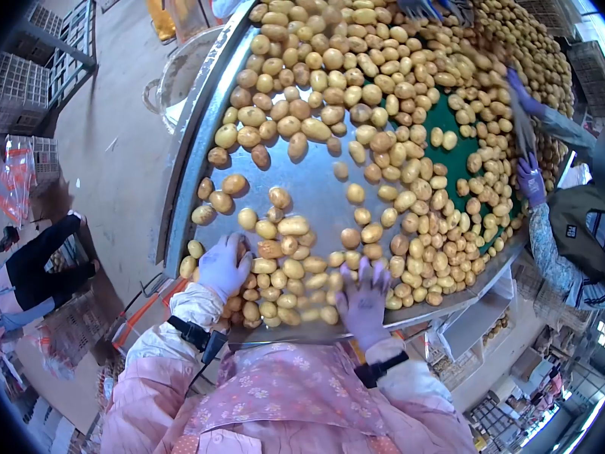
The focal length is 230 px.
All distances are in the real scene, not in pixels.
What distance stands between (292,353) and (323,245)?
249mm

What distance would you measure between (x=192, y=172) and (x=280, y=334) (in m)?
0.40

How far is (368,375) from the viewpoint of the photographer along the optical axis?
1.279 ft

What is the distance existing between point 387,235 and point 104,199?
1528 millimetres

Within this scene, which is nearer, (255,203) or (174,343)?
(174,343)

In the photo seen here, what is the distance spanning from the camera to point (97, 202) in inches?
40.34

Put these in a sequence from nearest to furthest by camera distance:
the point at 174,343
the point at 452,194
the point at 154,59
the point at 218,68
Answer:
the point at 174,343, the point at 218,68, the point at 452,194, the point at 154,59

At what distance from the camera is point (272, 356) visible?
371 mm

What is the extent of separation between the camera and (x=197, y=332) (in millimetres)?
340

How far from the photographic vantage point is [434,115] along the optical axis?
46.8 centimetres

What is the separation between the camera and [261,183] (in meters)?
0.47

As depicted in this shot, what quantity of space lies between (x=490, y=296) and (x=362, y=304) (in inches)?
30.71

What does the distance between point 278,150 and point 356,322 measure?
0.39 metres

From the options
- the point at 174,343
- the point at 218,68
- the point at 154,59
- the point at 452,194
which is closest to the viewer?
the point at 174,343

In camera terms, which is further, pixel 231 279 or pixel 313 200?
pixel 313 200

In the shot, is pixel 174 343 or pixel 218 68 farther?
pixel 218 68

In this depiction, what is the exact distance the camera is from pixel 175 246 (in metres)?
0.45

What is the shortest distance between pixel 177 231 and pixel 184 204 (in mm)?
61

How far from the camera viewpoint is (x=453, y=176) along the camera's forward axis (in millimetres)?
477

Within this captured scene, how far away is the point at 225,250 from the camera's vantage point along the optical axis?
43.6 cm

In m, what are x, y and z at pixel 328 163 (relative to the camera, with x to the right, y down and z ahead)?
(0.053, -0.130, 0.466)

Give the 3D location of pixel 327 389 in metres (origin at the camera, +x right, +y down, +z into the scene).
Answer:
(0.032, 0.223, 0.261)

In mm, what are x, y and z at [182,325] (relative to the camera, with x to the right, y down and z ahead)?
(-205, 168, 334)
